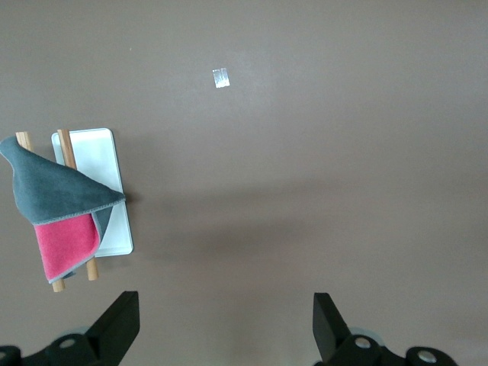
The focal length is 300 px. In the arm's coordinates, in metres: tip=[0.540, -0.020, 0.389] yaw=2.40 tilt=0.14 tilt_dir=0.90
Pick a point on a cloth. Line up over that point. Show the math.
Cloth: pixel (66, 206)
Spot straight below the gripper: (238, 172)
Gap right in the picture ≈ -0.252 m
Gap up in the picture ≈ -0.023 m
Picture right, in the arm's axes = (cos(yaw), sin(yaw)) = (cos(2.40), sin(2.40)) = (-0.737, 0.675)
Picture up, in the arm's axes = (-sin(yaw), cos(yaw)) = (-0.675, -0.737)
Move = gap right × picture right + gap up × picture up = -0.252 × (-0.737, 0.675) + (-0.023) × (-0.675, -0.737) = (0.201, -0.153) m
New position = tip + move = (0.540, -0.020) + (0.201, -0.153) = (0.741, -0.173) m
Length of the move = √(0.201² + (-0.153)²) = 0.253 m
Lined up already (within 0.02 m)? 0.253 ≥ 0.02, so no
